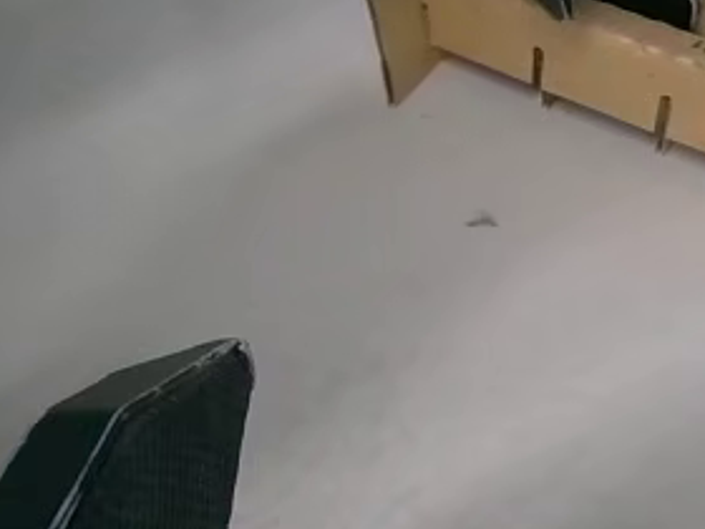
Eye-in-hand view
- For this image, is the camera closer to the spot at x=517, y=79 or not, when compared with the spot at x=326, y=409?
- No.
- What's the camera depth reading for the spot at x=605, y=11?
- Roughly 30.1 centimeters.
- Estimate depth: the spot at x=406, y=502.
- Roughly 24.9 centimeters.
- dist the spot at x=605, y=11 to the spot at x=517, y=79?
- Roughly 3.8 centimeters.
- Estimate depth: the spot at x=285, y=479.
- Roughly 25.9 centimeters.
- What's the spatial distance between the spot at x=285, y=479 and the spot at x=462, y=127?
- Roughly 13.5 centimeters.
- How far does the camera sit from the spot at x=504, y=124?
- Roughly 32.9 centimeters.
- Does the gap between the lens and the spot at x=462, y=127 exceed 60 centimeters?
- No.
